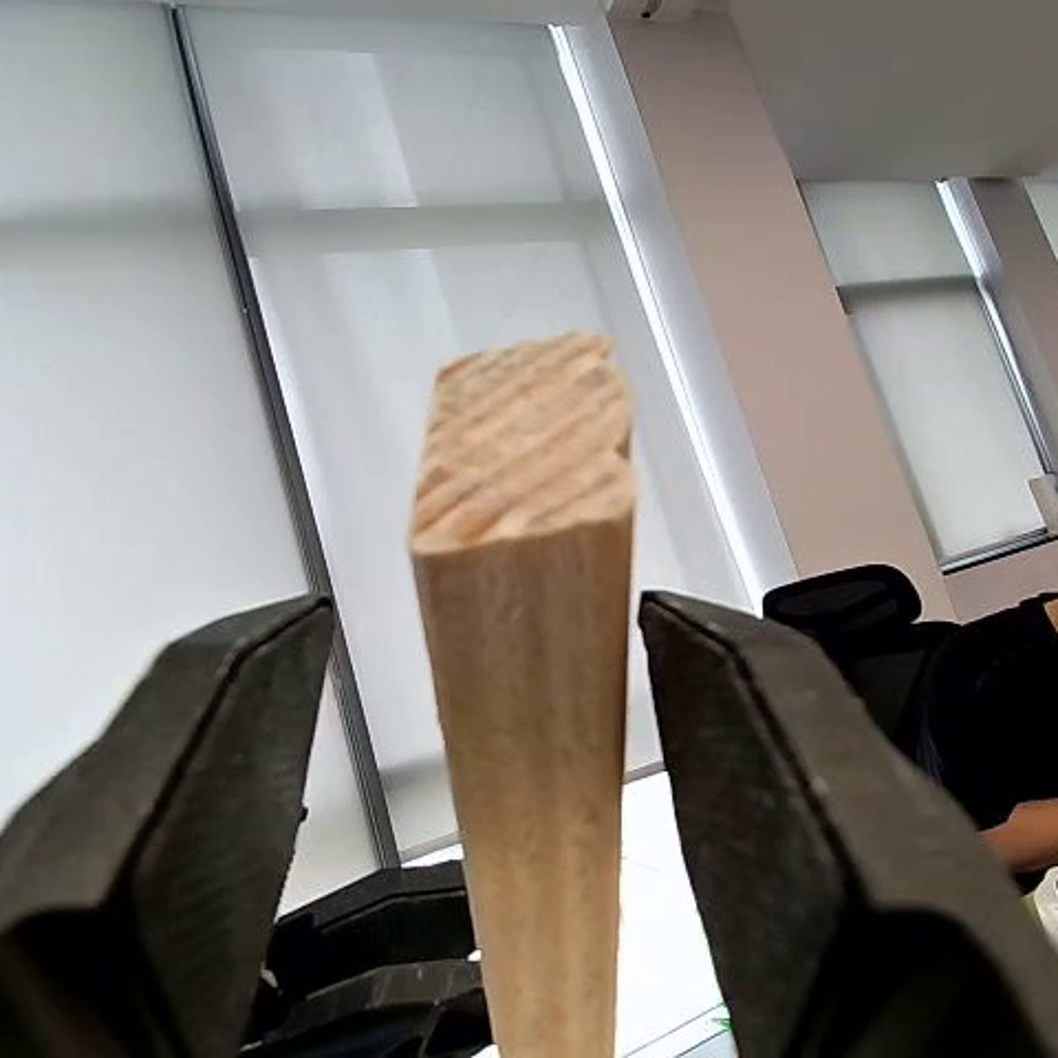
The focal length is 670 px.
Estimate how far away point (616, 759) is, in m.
0.09
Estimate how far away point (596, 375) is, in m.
0.09
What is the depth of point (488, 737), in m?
0.09
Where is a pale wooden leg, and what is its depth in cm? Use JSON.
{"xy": [523, 505], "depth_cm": 7.8}
